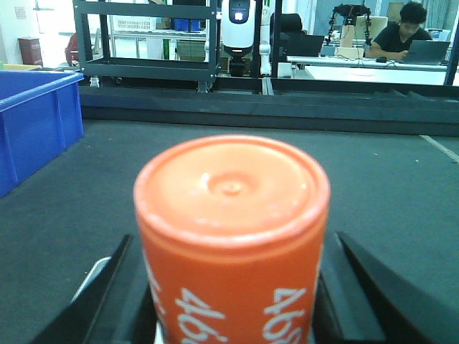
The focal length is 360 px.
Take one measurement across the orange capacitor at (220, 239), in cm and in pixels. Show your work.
Physical span ≈ 4.1 cm
Edges: (141, 239), (323, 239)
Span in pixels = 323 - 141 = 182 px
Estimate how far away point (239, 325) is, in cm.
7.9
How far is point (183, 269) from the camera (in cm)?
7.4
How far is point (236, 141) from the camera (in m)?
0.101
